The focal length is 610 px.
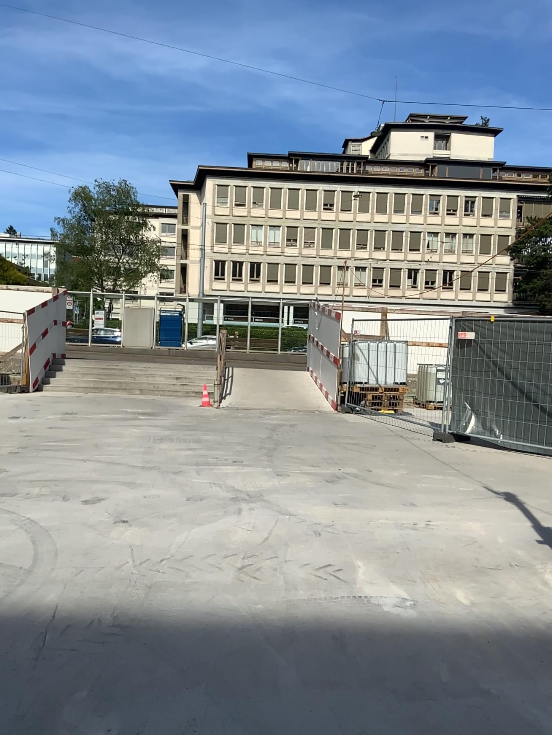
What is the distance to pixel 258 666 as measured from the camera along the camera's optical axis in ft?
9.78

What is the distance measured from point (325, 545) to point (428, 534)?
944 millimetres

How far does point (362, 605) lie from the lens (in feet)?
12.0

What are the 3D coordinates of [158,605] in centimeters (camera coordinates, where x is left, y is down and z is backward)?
(67, 142, -352)

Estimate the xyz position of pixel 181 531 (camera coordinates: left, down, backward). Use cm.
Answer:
(73, 135, -480)

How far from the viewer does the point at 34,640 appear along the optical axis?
3.07 meters

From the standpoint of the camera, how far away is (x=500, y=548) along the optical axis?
15.6 feet

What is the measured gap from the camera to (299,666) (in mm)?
2998

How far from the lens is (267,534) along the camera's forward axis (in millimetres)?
4809

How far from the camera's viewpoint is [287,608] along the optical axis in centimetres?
358

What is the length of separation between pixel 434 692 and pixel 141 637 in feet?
4.82

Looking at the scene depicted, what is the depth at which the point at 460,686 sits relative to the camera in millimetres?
2885

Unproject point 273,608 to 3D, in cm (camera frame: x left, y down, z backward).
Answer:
(1, 145, -357)

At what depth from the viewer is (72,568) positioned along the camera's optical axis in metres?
3.98
